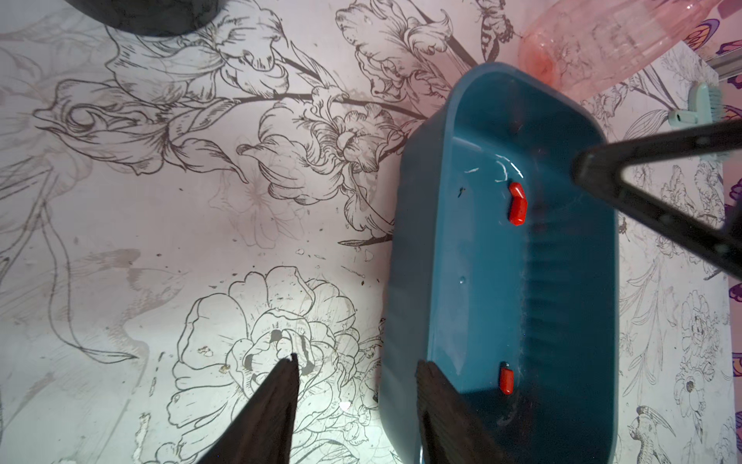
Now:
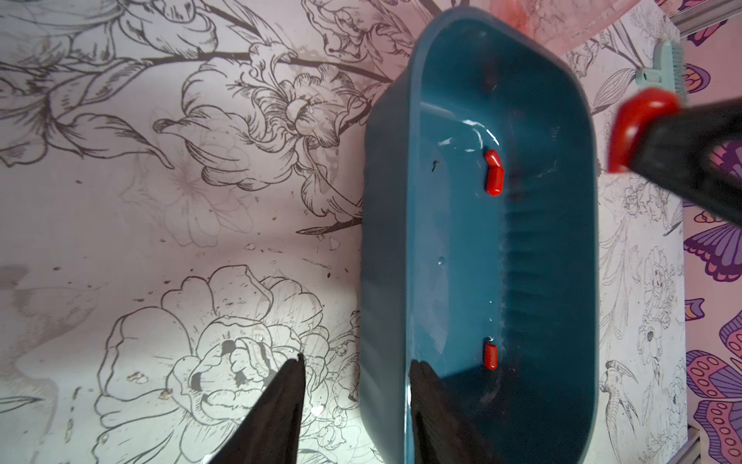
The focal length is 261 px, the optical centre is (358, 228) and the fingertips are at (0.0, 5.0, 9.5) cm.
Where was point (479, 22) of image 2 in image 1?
[506, 74]
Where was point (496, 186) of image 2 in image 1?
[519, 216]
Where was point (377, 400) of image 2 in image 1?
[398, 400]
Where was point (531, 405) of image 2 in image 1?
[547, 434]
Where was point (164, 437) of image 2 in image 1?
[220, 406]
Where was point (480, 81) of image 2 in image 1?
[507, 121]
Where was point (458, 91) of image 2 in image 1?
[487, 129]
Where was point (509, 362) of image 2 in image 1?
[526, 390]
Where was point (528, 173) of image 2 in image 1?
[551, 205]
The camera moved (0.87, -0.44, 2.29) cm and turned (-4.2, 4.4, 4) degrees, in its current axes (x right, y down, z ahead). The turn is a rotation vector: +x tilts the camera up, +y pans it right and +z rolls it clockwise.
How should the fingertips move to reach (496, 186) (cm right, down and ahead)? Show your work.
Match in image 1: (519, 216)
Lens distortion: small
Without the rotation = (519, 216) rotated by (4.2, -4.4, -4) degrees = (492, 187)
Parallax in x = 492 - 496 = -4 px, too small to triangulate
Estimated depth: about 21.4 cm
Right of the camera: about 11.4 cm
Down from the camera: about -3.2 cm
Offset = (right, down, depth) - fingertips = (11.4, -3.2, 21.4) - (0.0, 5.0, 9.5) = (11.4, -8.2, 11.9) cm
Between the fingers? no
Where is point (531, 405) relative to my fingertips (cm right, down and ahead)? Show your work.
Match in image 1: (547, 434)
Lens distortion: small, but non-square pixels can throw off triangulation
Estimated depth: about 19.6 cm
Right of the camera: about 13.1 cm
Down from the camera: about 12.5 cm
Offset = (right, down, depth) - fingertips = (13.1, 12.5, 19.6) - (0.0, 5.0, 9.5) = (13.1, 7.5, 10.1) cm
Between the fingers? no
